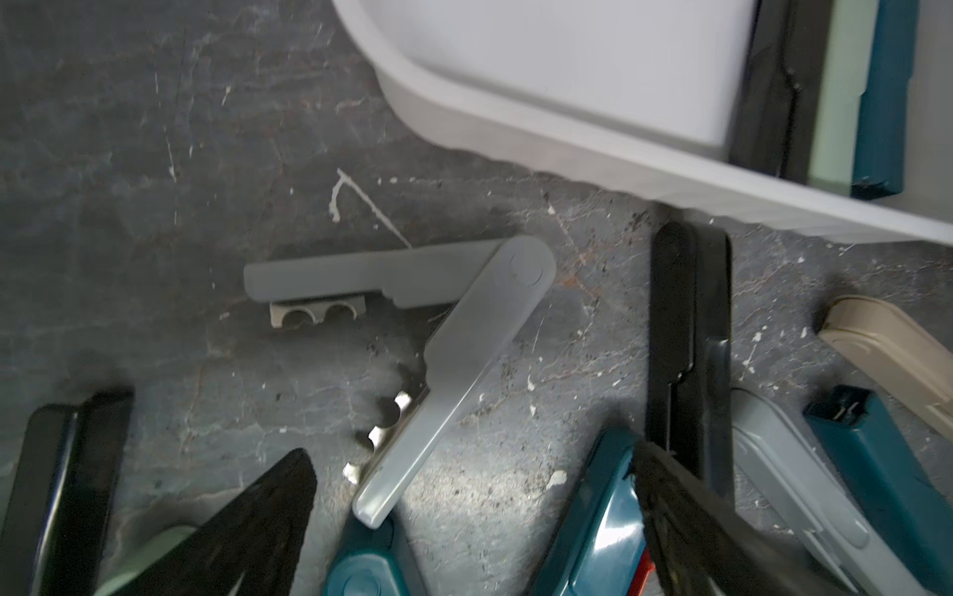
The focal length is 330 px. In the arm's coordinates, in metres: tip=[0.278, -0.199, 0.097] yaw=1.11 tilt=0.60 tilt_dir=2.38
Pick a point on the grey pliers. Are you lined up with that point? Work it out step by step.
Grey pliers: pixel (480, 319)
Spot straight below the gripper: (450, 418)
Error right in the picture ~ 0.013 m
Error up in the picture ~ 0.042 m
Picture right, in the arm's axes = (cos(yaw), sin(yaw)) = (cos(1.11), sin(1.11)) = (0.445, 0.896)
Picture up, in the arm's axes = (-sin(yaw), cos(yaw)) = (-0.896, 0.445)
Move = error right * picture right + error up * picture up = 0.013 * (0.445, 0.896) + 0.042 * (-0.896, 0.445) = (-0.032, 0.030) m
Goal = tip + move = (0.278, -0.199) + (-0.032, 0.030) = (0.246, -0.169) m
Distance to move = sqrt((-0.032)**2 + 0.030**2) = 0.044 m
Lined up (within 0.02 m)? 0.044 >= 0.02, so no
